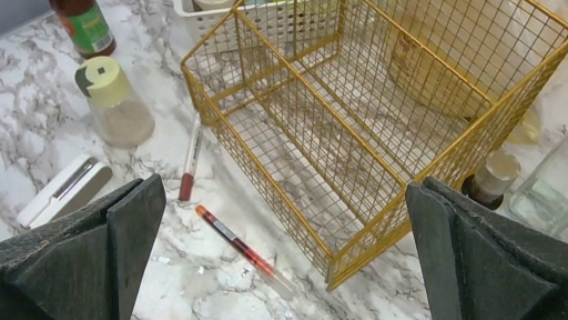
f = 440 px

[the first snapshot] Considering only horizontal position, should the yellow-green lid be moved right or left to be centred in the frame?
Right
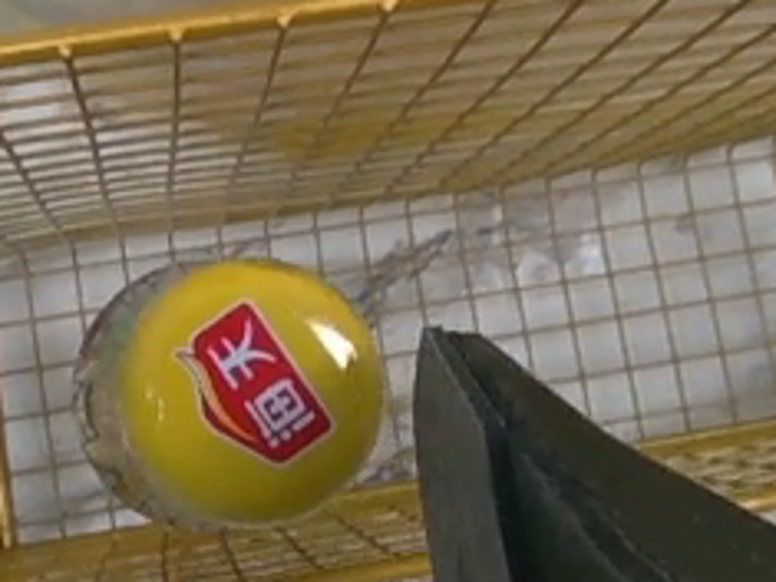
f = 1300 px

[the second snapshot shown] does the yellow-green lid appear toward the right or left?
Left
